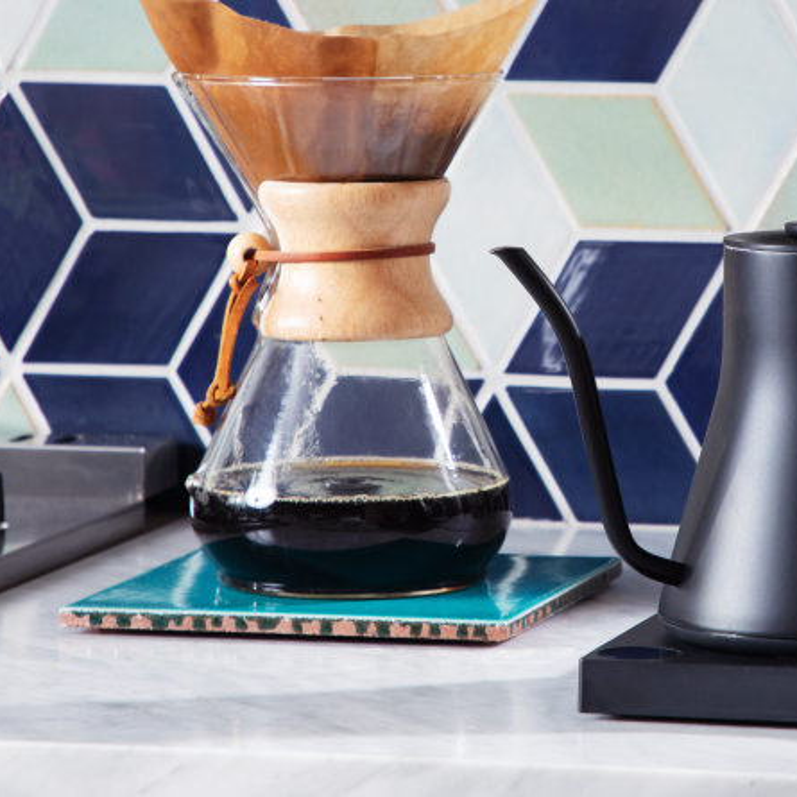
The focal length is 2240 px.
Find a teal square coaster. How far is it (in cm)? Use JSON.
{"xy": [312, 617], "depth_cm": 93.2}
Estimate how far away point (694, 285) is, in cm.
116.2
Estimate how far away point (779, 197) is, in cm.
114.7
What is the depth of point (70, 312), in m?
1.24
